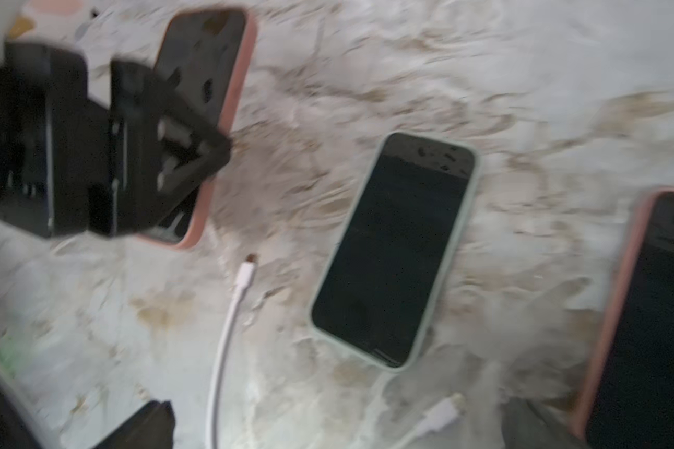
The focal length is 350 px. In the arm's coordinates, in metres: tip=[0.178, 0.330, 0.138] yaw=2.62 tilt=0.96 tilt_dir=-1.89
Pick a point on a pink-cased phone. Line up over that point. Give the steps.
Pink-cased phone: pixel (602, 346)
Going straight down, the gripper lands at: (405, 413)
Gap right in the picture ≈ 0.104 m
Gap up in the picture ≈ 0.029 m
Picture right, in the arm's axes = (cos(yaw), sin(yaw)) = (cos(2.62), sin(2.62)) = (-0.867, 0.498)
Picture up, in the arm's axes = (-sin(yaw), cos(yaw)) = (-0.498, -0.867)
Move = gap right * picture right + gap up * picture up = 0.104 * (-0.867, 0.498) + 0.029 * (-0.498, -0.867) = (-0.105, 0.027) m
New position = tip + move = (0.178, 0.330) + (-0.105, 0.027) = (0.073, 0.357) m
Length of the move = sqrt((-0.105)^2 + 0.027^2) = 0.108 m
Lined up before moving (within 0.02 m)? 0.108 >= 0.02, so no
